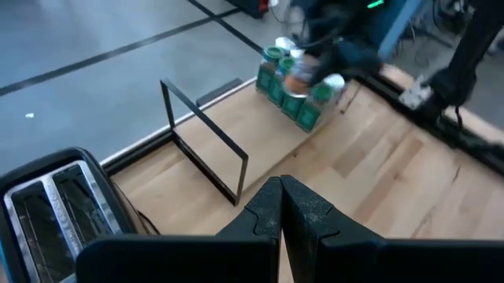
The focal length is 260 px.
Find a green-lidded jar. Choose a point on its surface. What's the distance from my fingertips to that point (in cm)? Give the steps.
Where the fingertips would meet: pixel (277, 188), depth: about 11.0 cm
Green-lidded jar: pixel (272, 53), depth: about 54.8 cm
Ahead = object depth - fingertip depth = 54.8 - 11.0 = 43.8 cm
Right of the fingertips: about 3.0 cm
Down from the fingertips: about -21.3 cm
Distance = sqrt(ahead^2 + right^2 + down^2) = sqrt(43.8^2 + 3.0^2 + (-21.3)^2) = 48.8 cm
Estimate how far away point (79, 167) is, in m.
0.335
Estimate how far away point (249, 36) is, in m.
2.238
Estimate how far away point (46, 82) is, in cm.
162.7
